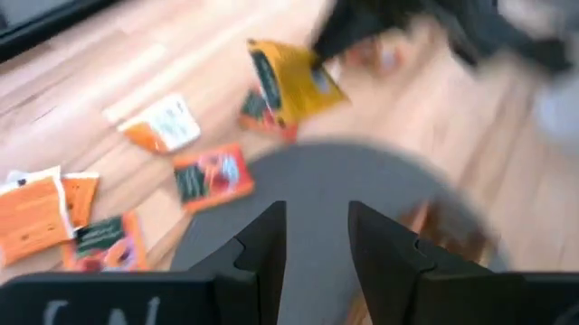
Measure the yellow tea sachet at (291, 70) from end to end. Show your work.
Physical span ~ 5.5 cm
Edges: (277, 42), (313, 114)
Span in pixels = sqrt((313 - 277)**2 + (114 - 42)**2) = 80 px
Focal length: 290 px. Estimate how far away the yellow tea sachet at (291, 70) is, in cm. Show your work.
Distance from the camera = focal length * physical span / span in pixels = 290 * 5.5 / 80 = 19.9 cm
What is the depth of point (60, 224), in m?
0.269
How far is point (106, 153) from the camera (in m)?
0.317
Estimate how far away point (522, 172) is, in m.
0.398
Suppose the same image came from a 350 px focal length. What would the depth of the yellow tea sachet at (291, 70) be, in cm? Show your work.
Distance from the camera = focal length * physical span / span in pixels = 350 * 5.5 / 80 = 24.1 cm
